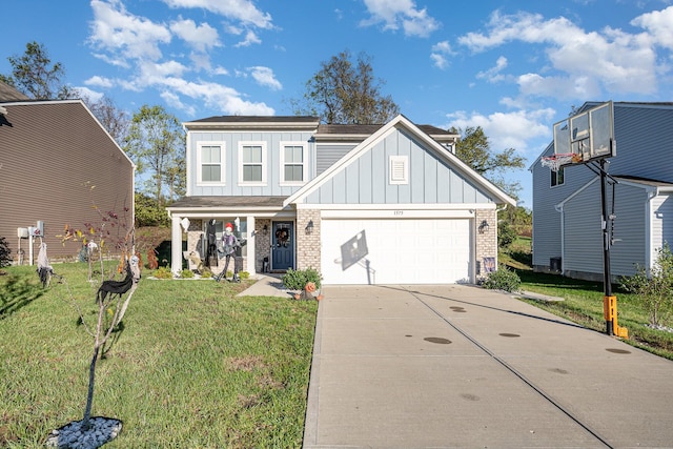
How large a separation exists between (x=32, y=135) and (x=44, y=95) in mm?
20439

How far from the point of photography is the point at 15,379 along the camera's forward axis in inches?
193

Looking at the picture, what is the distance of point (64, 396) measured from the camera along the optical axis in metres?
4.43

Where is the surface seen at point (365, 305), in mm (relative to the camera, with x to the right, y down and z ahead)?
(691, 1935, 9703)

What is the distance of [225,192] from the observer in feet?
53.5

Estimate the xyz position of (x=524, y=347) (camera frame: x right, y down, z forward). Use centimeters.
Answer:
(295, 193, 638)

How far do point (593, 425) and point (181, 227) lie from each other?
48.5 ft

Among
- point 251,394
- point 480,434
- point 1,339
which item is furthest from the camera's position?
point 1,339

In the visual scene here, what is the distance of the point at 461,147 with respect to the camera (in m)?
31.7

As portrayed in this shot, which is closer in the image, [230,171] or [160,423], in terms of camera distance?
[160,423]

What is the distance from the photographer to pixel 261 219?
16391mm

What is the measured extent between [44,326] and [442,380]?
6.98 metres

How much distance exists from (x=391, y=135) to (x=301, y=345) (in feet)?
27.0

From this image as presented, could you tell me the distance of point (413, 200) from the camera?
1282 cm

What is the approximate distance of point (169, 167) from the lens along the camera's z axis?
116 feet

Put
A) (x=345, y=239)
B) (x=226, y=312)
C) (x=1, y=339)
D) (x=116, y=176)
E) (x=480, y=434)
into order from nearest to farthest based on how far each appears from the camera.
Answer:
(x=480, y=434)
(x=1, y=339)
(x=226, y=312)
(x=345, y=239)
(x=116, y=176)

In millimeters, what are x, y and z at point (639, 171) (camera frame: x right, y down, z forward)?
(12083, -2094, 16172)

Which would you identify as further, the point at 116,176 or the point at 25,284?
the point at 116,176

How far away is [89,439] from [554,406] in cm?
443

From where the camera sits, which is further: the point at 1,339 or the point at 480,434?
the point at 1,339

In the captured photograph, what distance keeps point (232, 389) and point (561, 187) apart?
20.7 m

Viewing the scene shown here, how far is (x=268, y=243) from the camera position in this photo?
16688 mm

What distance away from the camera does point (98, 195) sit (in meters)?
22.0
